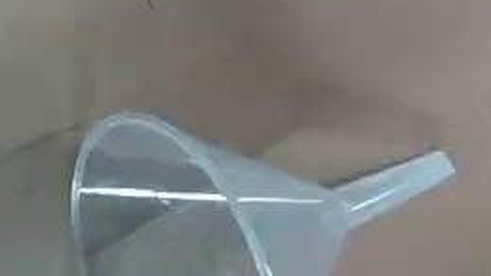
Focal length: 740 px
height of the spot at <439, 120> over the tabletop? Roughly 0.0 inches
